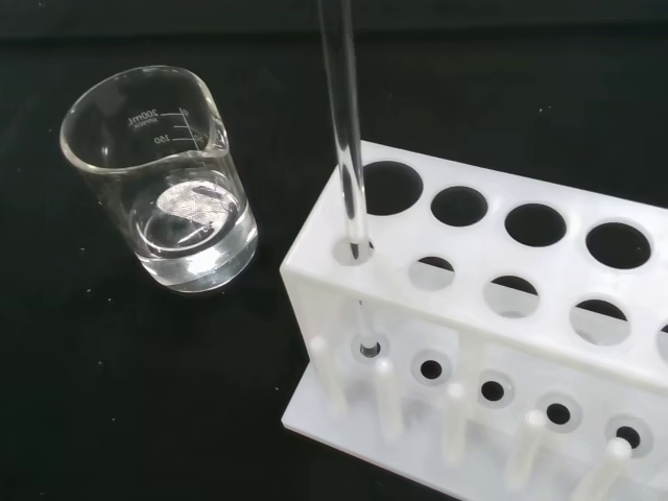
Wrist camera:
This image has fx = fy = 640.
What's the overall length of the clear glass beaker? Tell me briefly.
11.4 cm.
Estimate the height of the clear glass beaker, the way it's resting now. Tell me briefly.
It's 9.9 cm tall.
